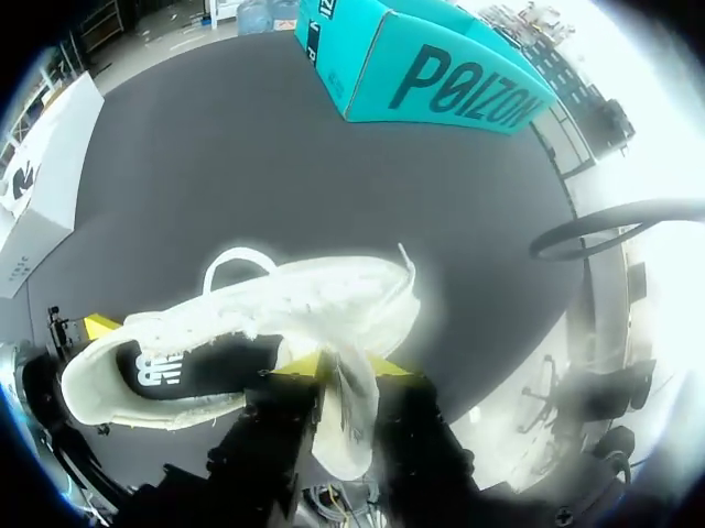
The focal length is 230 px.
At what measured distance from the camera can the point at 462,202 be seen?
0.264 meters

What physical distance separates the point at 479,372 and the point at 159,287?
373 mm

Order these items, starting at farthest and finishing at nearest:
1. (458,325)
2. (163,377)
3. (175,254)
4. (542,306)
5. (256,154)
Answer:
(542,306), (458,325), (256,154), (175,254), (163,377)

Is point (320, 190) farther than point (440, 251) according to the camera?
No

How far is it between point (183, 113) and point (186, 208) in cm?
15.0

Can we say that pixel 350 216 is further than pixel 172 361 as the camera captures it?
Yes

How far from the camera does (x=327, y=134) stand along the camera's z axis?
0.235 m

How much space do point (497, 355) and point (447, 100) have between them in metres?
0.347

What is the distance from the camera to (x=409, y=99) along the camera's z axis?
22.0cm

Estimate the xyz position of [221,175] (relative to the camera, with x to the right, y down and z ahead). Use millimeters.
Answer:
(-126, -93, 201)

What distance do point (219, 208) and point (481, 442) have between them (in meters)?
1.834

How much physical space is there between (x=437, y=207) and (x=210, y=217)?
9.69 inches

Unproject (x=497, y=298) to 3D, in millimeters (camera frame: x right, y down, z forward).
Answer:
(200, 42, 257)

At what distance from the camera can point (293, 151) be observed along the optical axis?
222 millimetres

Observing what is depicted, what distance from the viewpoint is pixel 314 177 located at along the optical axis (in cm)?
22.3

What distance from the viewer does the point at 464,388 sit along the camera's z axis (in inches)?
8.97

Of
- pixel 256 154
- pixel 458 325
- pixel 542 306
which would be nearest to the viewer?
pixel 256 154

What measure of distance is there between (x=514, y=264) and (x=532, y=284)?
2.38 inches

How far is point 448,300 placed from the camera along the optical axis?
23.8cm

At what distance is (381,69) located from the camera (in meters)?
0.166

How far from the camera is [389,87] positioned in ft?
0.639

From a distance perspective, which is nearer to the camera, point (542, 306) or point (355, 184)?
point (355, 184)

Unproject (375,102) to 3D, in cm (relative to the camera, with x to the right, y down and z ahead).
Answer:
(3.4, -18.8, 21.7)
